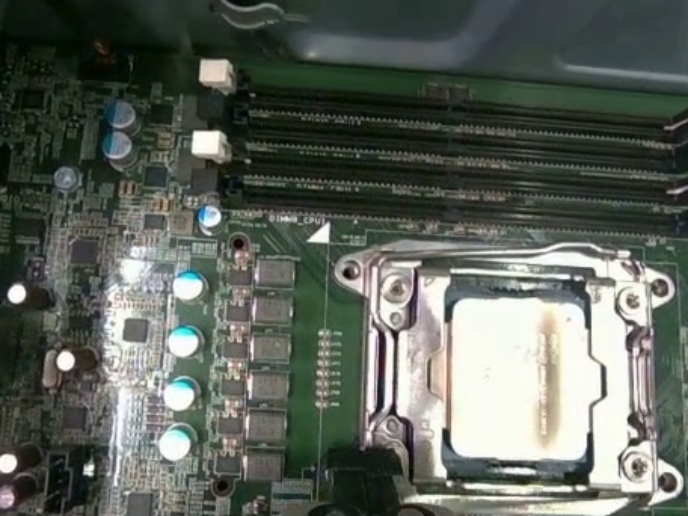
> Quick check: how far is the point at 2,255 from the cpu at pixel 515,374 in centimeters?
It comes to 14.8 centimeters.
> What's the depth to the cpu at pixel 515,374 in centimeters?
Somewhere near 16.8 centimeters.
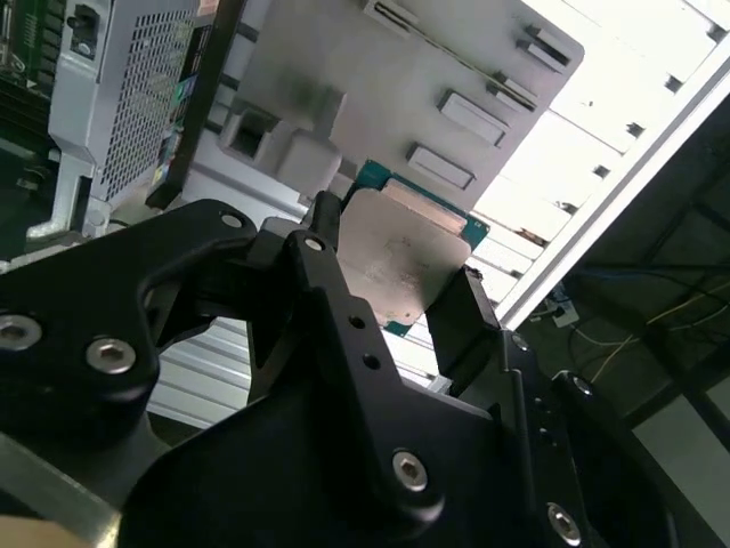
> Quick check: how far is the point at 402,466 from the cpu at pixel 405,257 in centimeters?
It comes to 8.7 centimeters.
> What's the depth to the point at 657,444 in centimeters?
Somewhere near 167.6 centimeters.
